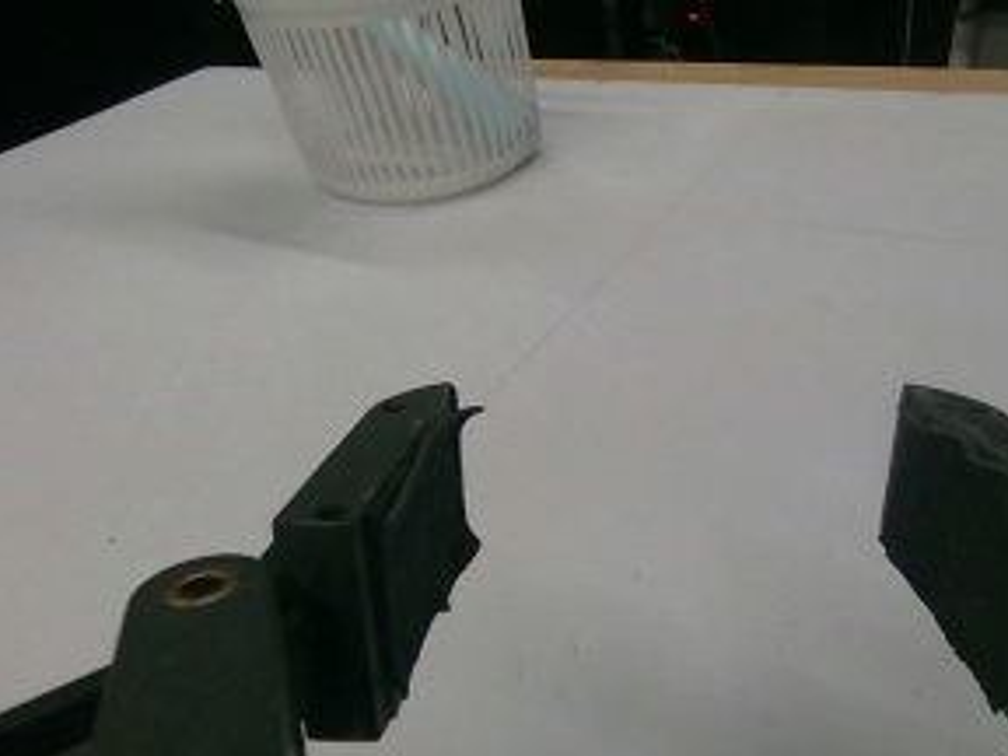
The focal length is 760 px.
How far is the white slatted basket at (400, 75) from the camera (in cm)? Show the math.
True size ≈ 11.4 cm
Opposite edges: (281, 101), (533, 101)
Size in pixels = 533 - 281 = 252 px
Distance from the camera = focal length × true size / size in pixels = 760 × 11.4 / 252 = 34.4 cm
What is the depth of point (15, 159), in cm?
50.3
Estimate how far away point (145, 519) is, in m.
0.218
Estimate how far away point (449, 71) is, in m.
0.319
